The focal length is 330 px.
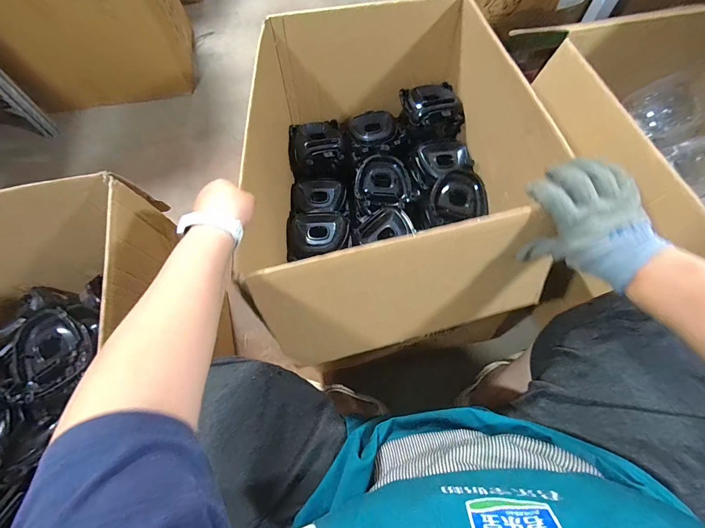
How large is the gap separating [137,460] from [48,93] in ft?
4.827

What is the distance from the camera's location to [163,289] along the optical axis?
314 millimetres

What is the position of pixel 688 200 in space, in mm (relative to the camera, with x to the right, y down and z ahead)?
(479, -91, 477)

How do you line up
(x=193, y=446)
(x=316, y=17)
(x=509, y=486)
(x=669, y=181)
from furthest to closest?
1. (x=316, y=17)
2. (x=669, y=181)
3. (x=509, y=486)
4. (x=193, y=446)

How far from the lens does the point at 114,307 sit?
0.447 meters

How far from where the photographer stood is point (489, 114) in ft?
2.186

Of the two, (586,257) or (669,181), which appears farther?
(669,181)

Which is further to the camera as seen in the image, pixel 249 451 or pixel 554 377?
pixel 554 377

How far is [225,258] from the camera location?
36.3cm

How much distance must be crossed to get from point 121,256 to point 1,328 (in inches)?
18.60

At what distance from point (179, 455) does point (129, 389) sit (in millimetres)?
65

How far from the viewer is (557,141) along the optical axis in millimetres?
457

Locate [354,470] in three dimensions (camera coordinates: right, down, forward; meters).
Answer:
(0.002, 0.256, 0.413)

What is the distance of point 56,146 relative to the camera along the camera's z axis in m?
1.149

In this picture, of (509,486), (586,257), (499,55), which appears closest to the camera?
(509,486)

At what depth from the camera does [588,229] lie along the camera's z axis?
0.383 meters

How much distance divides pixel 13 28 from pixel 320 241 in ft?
3.608

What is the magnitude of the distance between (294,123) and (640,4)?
3.665 feet

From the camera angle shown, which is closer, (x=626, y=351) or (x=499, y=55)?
(x=626, y=351)

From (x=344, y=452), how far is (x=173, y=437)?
261mm

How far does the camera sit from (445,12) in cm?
71.3

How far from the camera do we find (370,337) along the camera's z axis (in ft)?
1.719

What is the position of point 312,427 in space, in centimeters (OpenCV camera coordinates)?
(-5.3, 21.6, 44.2)
